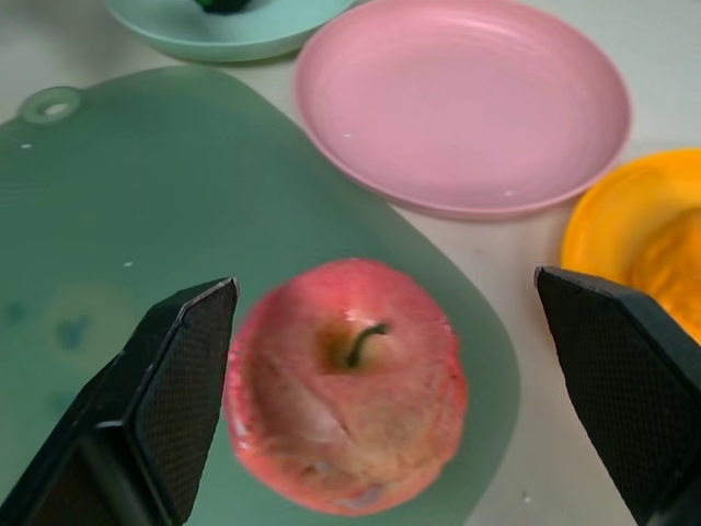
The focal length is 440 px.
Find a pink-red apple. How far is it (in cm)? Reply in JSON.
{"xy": [346, 391], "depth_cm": 11.5}
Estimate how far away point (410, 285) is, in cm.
13.6
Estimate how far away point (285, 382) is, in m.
0.118
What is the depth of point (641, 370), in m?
0.067
